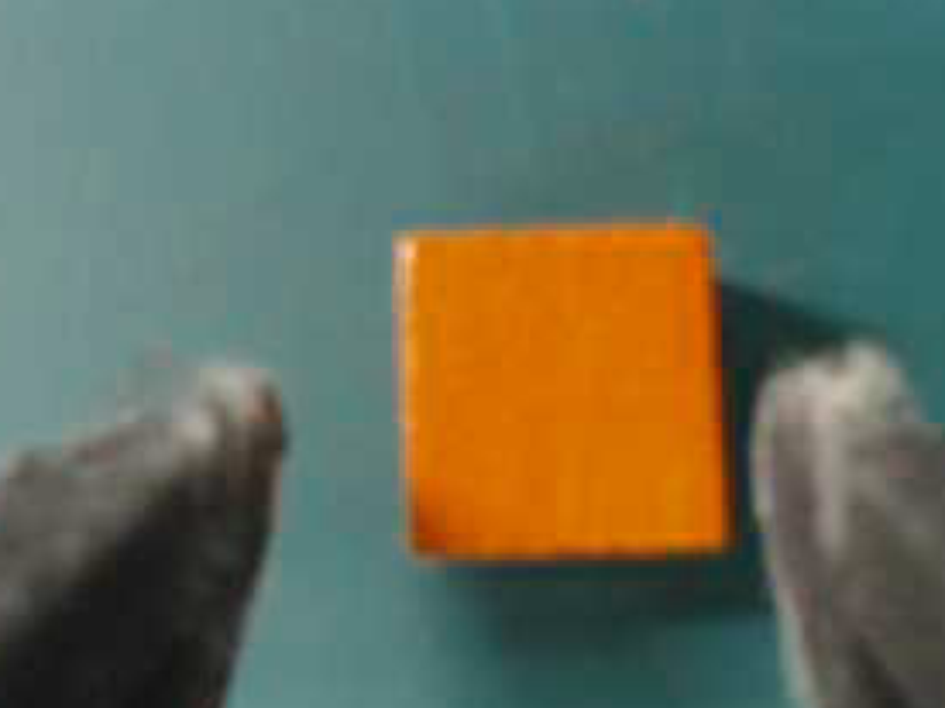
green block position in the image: not visible
